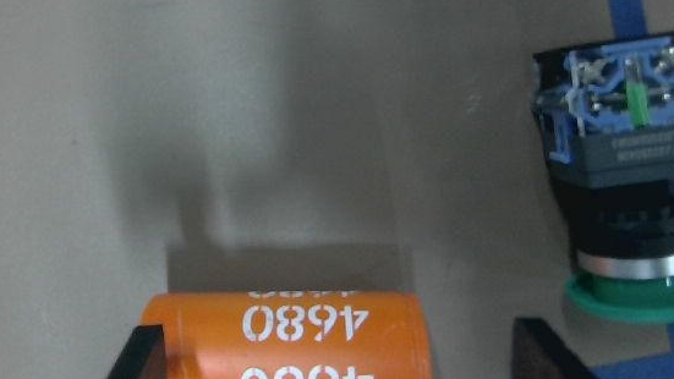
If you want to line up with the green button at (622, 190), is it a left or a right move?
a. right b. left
a. right

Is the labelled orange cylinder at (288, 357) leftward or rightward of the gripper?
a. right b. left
b. left

